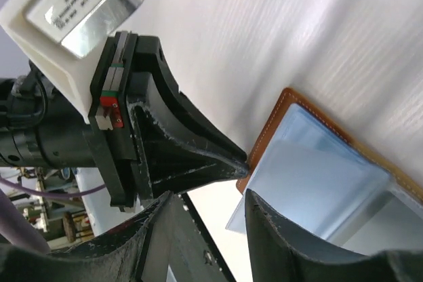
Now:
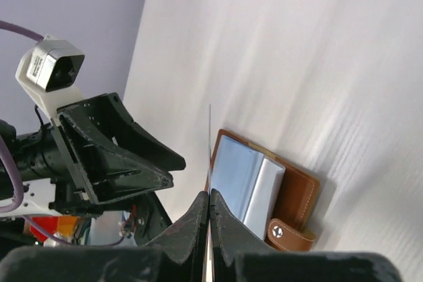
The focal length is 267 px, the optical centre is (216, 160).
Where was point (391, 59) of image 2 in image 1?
out of view
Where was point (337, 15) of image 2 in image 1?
out of view
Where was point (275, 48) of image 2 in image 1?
out of view
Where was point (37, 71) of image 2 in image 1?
moved
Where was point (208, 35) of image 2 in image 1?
out of view
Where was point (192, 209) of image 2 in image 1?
on the gripper
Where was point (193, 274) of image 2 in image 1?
on the gripper
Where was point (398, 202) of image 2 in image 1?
out of view
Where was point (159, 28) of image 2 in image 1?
out of view
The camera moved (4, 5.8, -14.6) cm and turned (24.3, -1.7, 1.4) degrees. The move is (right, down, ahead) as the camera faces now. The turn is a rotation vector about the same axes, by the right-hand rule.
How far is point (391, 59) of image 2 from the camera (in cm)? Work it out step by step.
In image 1: out of view, so can't triangulate
Depth ≈ 18.6 cm
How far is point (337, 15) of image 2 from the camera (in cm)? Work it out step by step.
In image 1: out of view, so can't triangulate
Depth ≈ 22.2 cm
